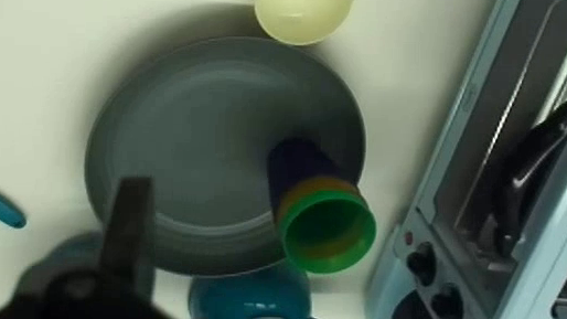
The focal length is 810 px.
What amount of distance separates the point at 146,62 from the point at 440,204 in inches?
11.92

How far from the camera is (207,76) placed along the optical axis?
2.254 feet

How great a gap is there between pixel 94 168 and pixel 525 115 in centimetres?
36.5

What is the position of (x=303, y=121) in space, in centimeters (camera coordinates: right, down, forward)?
(1.7, -3.4, 73.3)

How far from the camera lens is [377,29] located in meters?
0.712

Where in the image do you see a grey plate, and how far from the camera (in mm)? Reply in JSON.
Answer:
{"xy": [198, 142], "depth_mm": 727}

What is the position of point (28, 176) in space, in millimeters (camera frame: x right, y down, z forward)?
(-229, 15, 710)

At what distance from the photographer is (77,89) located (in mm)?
676

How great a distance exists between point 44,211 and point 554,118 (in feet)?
1.449

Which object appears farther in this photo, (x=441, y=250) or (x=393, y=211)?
(x=393, y=211)

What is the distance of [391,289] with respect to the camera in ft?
2.748

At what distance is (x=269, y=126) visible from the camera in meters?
0.734

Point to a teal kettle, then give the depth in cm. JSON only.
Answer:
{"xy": [258, 296], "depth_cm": 77.4}

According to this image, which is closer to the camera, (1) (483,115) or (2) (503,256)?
(2) (503,256)

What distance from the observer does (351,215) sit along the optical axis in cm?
68.5

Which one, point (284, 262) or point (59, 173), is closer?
point (59, 173)

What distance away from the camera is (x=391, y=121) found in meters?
0.768

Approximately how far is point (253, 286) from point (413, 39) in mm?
275

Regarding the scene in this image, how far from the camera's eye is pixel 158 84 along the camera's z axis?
0.680 meters
